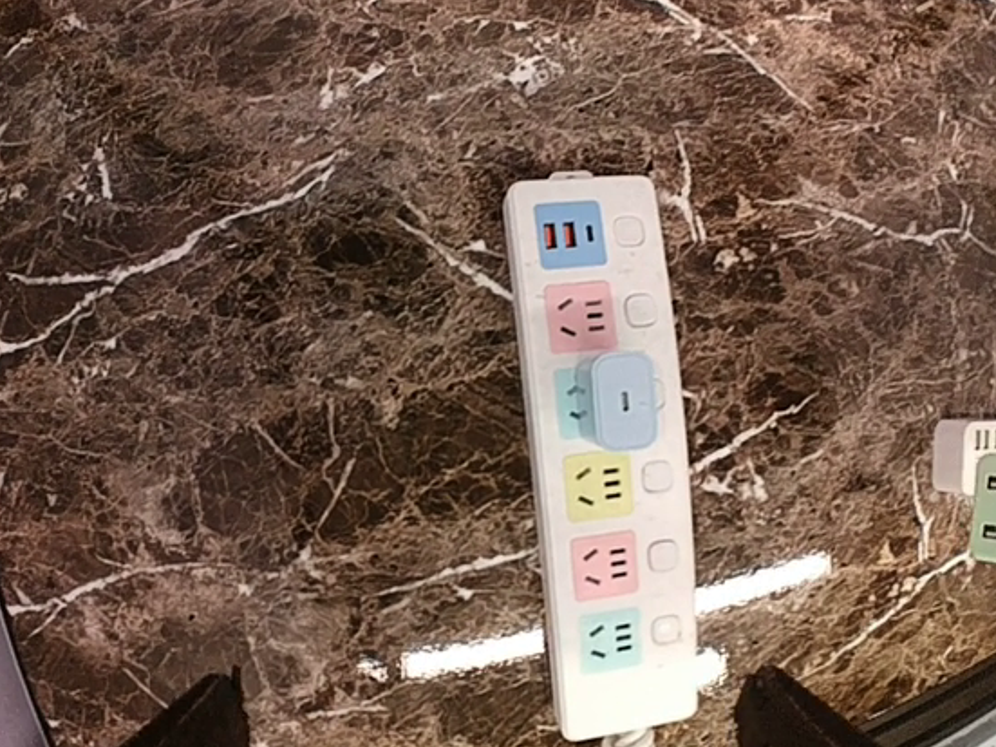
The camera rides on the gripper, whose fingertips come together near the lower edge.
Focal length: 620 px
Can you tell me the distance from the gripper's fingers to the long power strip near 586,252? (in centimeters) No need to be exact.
25cm

